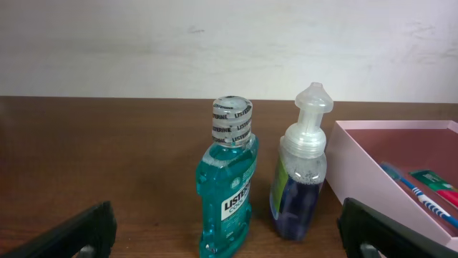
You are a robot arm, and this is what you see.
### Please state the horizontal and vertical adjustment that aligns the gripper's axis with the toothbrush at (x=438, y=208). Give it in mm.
284 mm right; 163 mm down.

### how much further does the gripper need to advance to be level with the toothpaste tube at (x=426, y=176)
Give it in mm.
231 mm forward.

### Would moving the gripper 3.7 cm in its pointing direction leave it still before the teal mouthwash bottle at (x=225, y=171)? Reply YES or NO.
YES

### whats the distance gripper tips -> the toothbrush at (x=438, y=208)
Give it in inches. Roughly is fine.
About 14 in.

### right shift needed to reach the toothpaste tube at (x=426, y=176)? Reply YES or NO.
YES

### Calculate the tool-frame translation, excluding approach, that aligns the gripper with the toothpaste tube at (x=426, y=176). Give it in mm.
320 mm right; 160 mm down.

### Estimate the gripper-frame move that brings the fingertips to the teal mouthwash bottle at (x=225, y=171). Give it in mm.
3 mm left; 37 mm down; 77 mm forward.

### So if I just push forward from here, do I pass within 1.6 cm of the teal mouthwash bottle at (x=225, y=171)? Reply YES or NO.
NO

